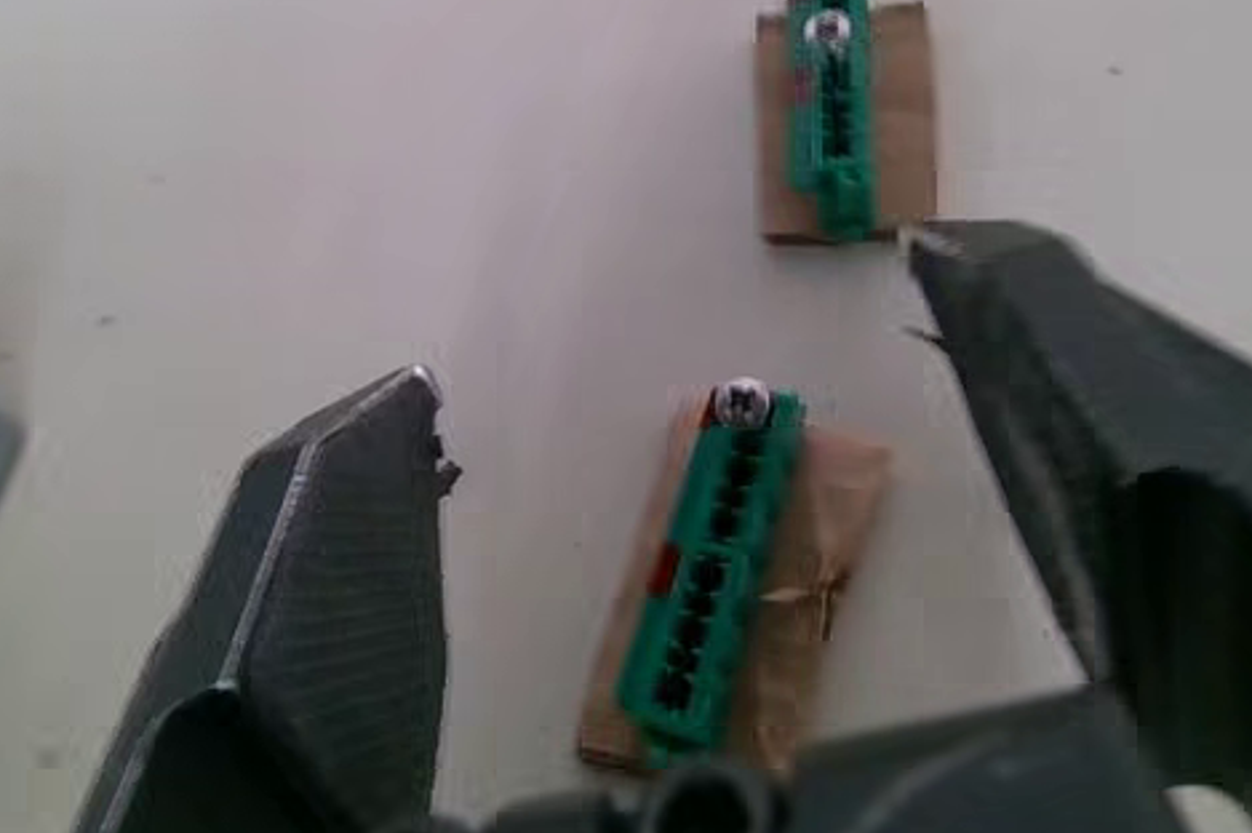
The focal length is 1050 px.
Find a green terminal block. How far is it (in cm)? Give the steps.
Location: (703, 586)
Edges: (655, 765), (758, 383)
Size in pixels = √((758 − 655)² + (765 − 383)²) = 396 px
Real size ≈ 4.4 cm
Depth = focal length × real size ÷ size in pixels = 1050 × 4.4 ÷ 396 = 11.7 cm
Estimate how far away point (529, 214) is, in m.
0.161
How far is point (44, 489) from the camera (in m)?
0.156
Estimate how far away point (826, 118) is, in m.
0.145
